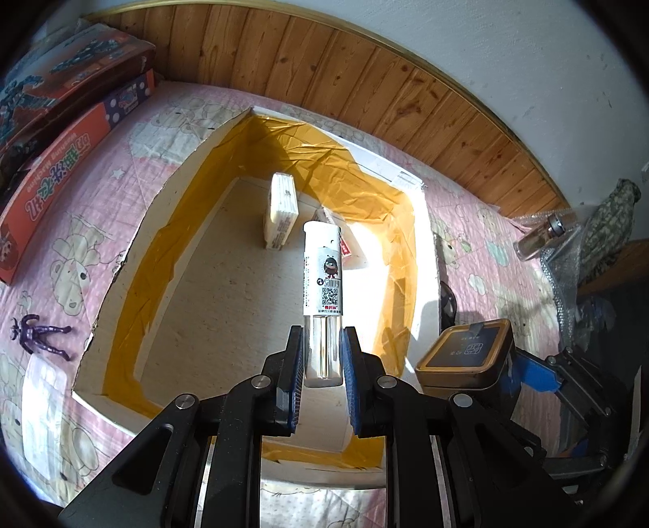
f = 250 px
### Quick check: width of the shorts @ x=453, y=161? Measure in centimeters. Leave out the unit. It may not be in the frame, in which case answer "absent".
absent

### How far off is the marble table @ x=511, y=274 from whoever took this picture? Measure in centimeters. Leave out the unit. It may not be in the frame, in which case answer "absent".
absent

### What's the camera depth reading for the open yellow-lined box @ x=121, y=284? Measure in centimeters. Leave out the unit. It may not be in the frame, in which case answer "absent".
12.0

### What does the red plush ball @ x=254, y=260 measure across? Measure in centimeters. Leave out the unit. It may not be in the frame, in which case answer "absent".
absent

